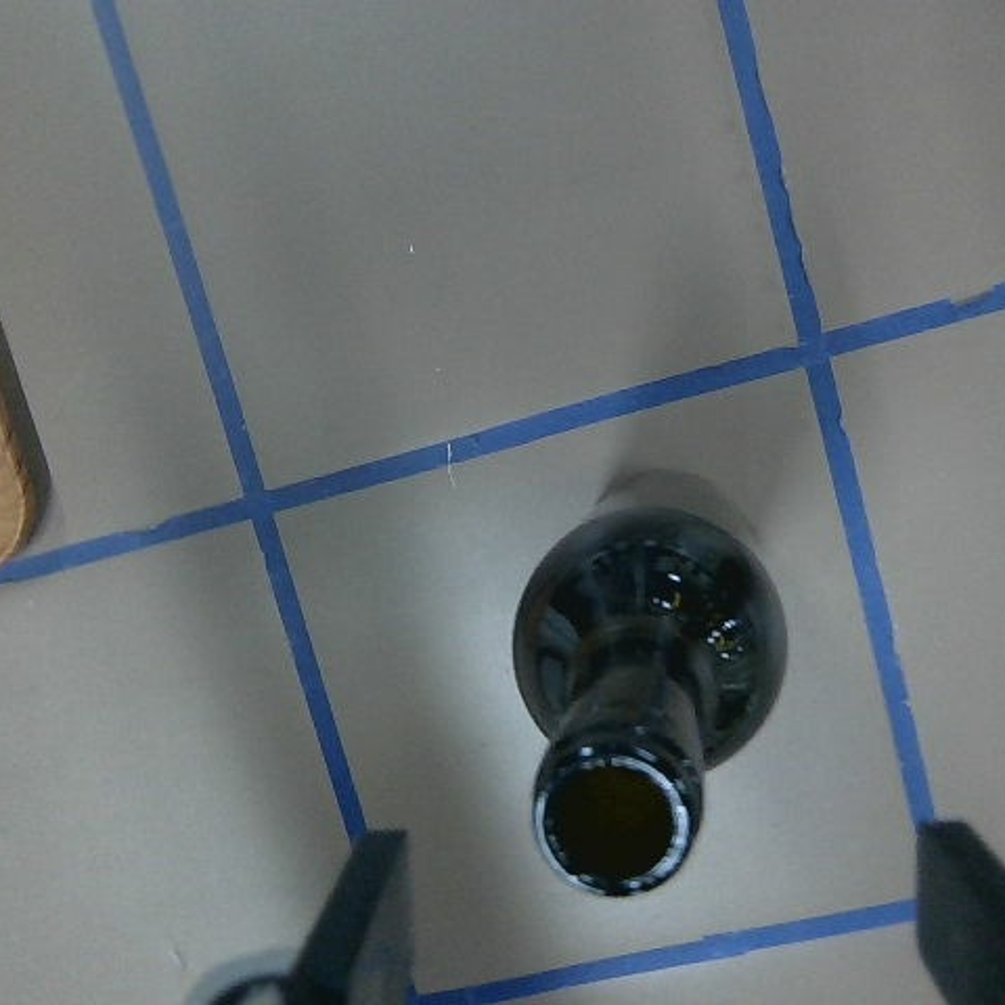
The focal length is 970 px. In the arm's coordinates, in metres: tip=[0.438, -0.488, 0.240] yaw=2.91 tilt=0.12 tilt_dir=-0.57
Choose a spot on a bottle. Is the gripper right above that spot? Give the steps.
Bottle: pixel (616, 689)
Spot straight below the gripper: (663, 800)
Error right in the picture ≈ -0.010 m
Error up in the picture ≈ 0.014 m
Picture right, in the arm's axes = (cos(yaw), sin(yaw)) = (cos(2.91), sin(2.91)) = (-0.973, 0.230)
Picture up, in the arm's axes = (-sin(yaw), cos(yaw)) = (-0.230, -0.973)
Move = error right × picture right + error up × picture up = -0.010 × (-0.973, 0.230) + 0.014 × (-0.230, -0.973) = (0.007, -0.016) m
Target = tip + move = (0.438, -0.488) + (0.007, -0.016) = (0.445, -0.504) m
Length of the move = √(0.007² + (-0.016)²) = 0.017 m
Lined up (within 0.02 m)? 0.017 < 0.02, so yes
